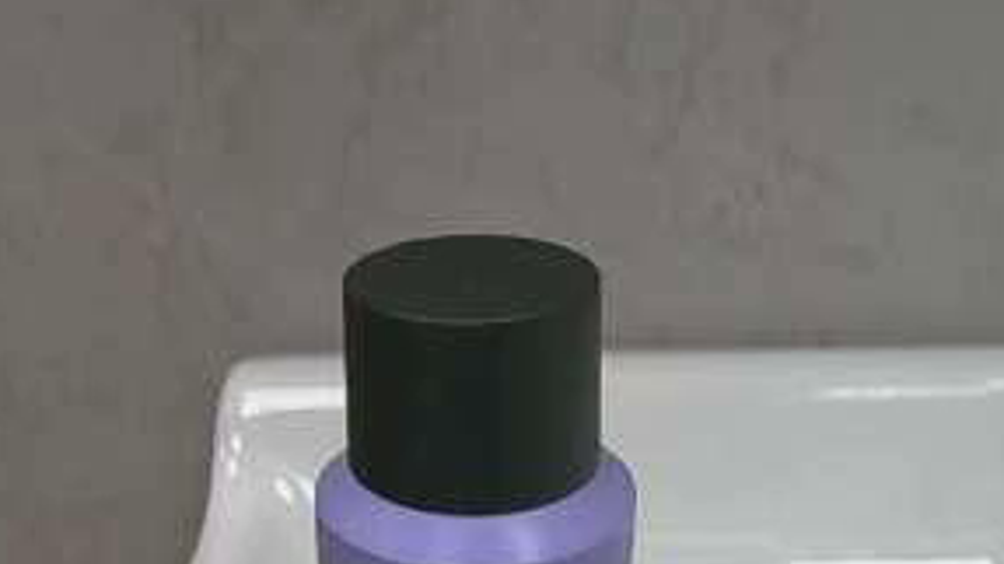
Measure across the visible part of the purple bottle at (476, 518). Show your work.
Physical size ≈ 4.4 cm
Endpoints: (320, 518), (631, 518)
Apparent size = 631 − 320 = 311 px
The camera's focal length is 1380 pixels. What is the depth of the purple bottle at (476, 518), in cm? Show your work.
Distance from the camera = focal length × physical size ÷ apparent size = 1380 × 4.4 ÷ 311 = 19.5 cm
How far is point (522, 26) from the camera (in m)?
0.362
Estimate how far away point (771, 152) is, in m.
0.369
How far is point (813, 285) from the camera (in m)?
0.380
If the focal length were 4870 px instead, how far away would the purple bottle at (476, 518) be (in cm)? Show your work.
Distance from the camera = focal length × physical size ÷ apparent size = 4870 × 4.4 ÷ 311 = 68.9 cm
